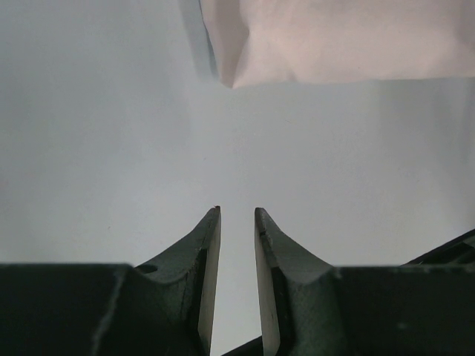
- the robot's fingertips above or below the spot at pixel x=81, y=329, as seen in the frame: above
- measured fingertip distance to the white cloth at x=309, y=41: 5 inches
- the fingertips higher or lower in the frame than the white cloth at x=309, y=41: lower
